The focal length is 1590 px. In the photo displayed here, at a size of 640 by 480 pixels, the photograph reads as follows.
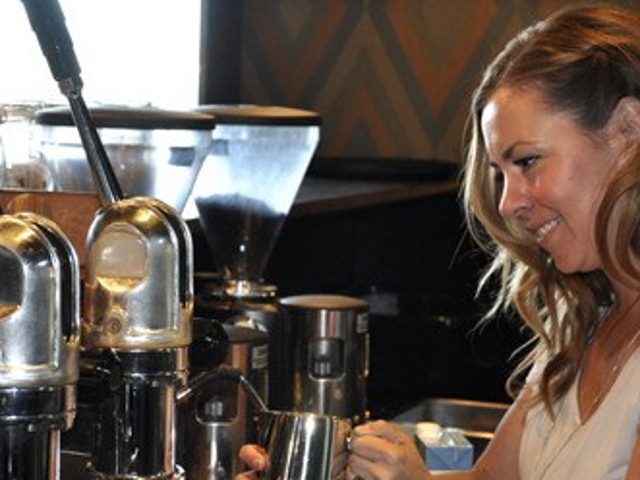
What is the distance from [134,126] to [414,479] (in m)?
0.53

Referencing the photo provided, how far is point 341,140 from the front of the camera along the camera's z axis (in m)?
4.57

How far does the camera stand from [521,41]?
1.53 meters

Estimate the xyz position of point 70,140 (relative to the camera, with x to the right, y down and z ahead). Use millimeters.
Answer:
(-267, -107, 1697)

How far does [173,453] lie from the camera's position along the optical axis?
46.0 inches

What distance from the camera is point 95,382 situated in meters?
1.08

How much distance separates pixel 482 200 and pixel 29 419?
2.65 feet

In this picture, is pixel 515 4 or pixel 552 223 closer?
pixel 552 223

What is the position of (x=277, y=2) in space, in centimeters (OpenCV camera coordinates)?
(-12, -68, 461)

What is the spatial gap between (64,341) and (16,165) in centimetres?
72

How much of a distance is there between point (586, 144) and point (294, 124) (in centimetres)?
66

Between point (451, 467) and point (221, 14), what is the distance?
2.82 meters

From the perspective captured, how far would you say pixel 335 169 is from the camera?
4091mm

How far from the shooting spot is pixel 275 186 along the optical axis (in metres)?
2.07

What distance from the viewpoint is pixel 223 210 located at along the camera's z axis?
2010 mm

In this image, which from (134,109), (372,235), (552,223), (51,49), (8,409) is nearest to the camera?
(8,409)

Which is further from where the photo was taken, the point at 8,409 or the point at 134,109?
the point at 134,109

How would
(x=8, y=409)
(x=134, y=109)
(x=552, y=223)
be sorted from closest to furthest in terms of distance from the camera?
(x=8, y=409), (x=552, y=223), (x=134, y=109)

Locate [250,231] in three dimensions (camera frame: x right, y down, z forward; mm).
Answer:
(-88, -11, 2010)

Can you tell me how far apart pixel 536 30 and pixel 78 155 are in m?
0.51

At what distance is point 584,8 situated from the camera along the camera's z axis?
1543mm

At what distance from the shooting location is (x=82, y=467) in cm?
122

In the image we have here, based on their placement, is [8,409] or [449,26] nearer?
[8,409]
